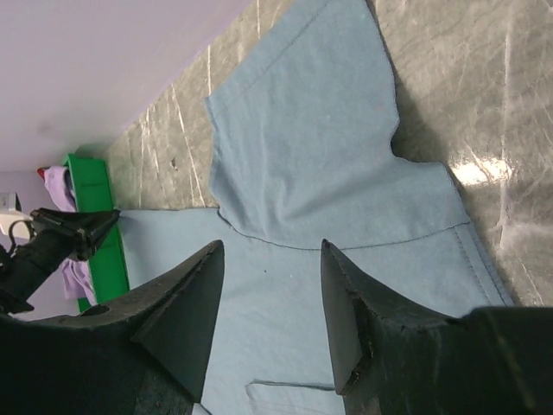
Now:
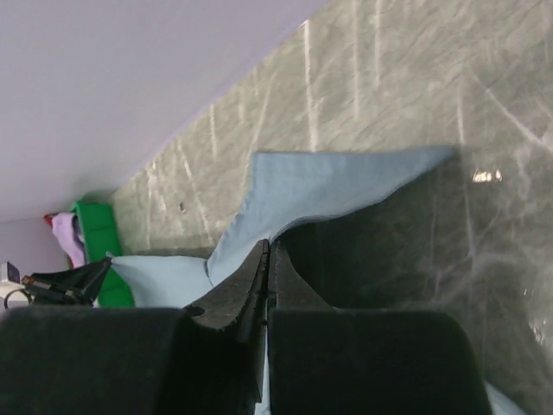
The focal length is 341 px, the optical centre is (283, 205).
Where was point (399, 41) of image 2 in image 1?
out of view
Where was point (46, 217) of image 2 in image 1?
[39, 170]
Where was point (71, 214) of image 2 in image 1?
[63, 168]
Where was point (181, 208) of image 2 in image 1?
[173, 165]
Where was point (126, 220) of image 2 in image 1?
[119, 177]
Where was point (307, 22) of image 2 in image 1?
out of view
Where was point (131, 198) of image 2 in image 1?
[125, 153]
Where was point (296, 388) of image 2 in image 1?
on the gripper
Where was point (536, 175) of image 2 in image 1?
out of view
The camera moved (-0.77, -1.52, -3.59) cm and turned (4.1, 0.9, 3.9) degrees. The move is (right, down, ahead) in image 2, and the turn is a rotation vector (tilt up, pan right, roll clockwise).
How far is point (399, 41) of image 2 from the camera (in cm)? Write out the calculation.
Same point in image 1: out of view, so can't triangulate
Estimated depth ~ 20.8 cm
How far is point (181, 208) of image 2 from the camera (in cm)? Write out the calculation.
Same point in image 1: (173, 165)
Lens distortion: small
Corrected for the turn = (173, 165) rotated by (-4.1, -0.9, -3.9) degrees = (166, 197)
Parallax in x = 166 - 181 = -15 px
Pixels from centre = 166 - 283 = -117 px
Depth = (focal length * move right - pixels from centre * move ahead) / parallax = (341 * (-0.77) - (-117) * (-3.59)) / (-15) = (-262.57 - 420.03) / (-15) = -682.6 / (-15) = 45.5 cm
